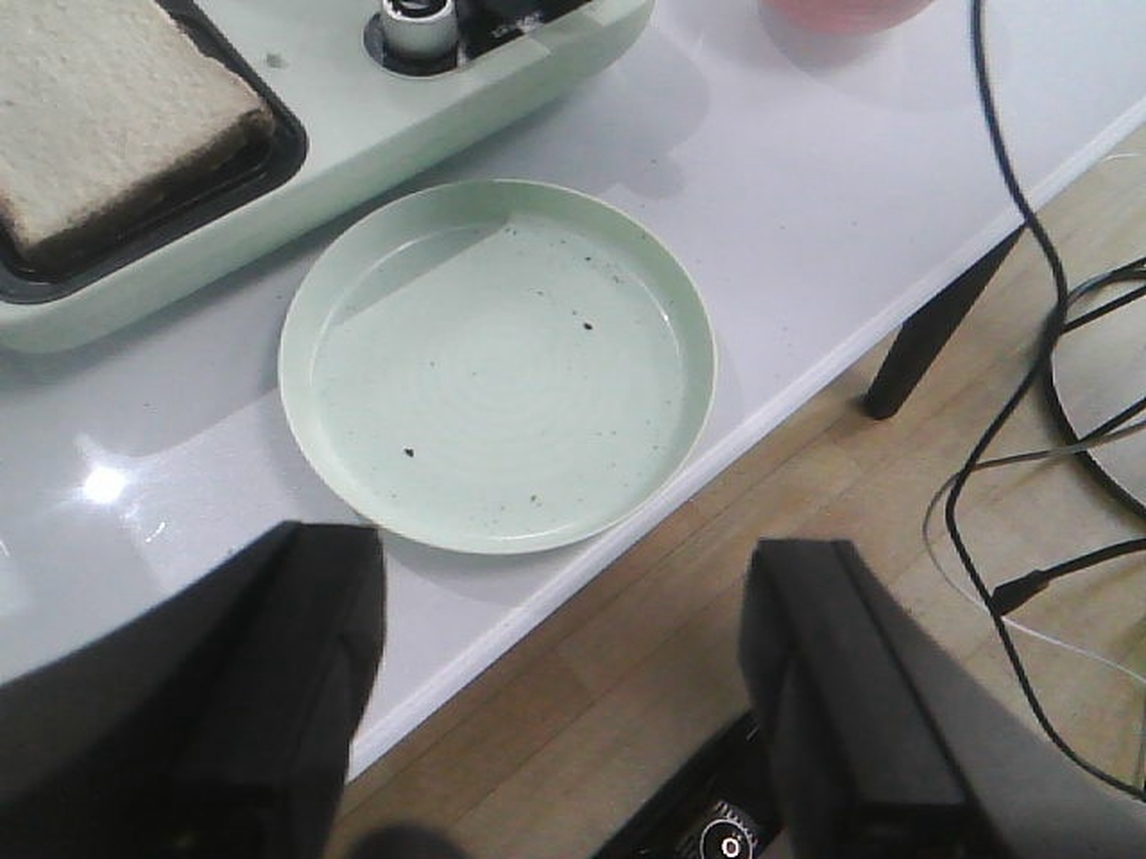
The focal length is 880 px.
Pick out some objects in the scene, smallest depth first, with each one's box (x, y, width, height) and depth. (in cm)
- bread slice: [0, 0, 274, 267], 35.0 cm
- light green sandwich maker: [0, 0, 654, 353], 38.7 cm
- pale green plate: [279, 181, 437, 372], 38.8 cm

